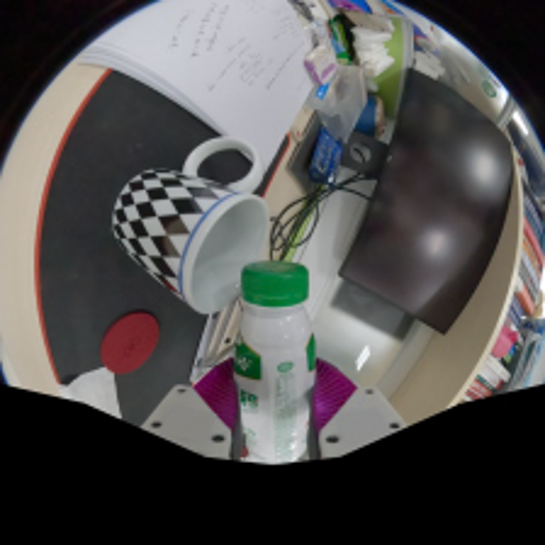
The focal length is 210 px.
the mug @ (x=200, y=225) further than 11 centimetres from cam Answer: no
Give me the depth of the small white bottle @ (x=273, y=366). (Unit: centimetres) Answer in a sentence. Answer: Measured from the camera, the small white bottle @ (x=273, y=366) is 9.8 centimetres away.
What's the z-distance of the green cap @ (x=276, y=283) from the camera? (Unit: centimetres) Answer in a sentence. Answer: The green cap @ (x=276, y=283) sits 9.5 centimetres from the camera.
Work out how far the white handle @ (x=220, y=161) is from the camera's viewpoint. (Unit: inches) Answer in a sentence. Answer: In camera coordinates, the white handle @ (x=220, y=161) has a depth of 7.5 inches.
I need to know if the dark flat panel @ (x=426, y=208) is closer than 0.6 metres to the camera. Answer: yes
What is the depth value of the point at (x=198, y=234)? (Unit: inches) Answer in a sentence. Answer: The estimated depth of the point at (x=198, y=234) from the camera is 3.4 inches.
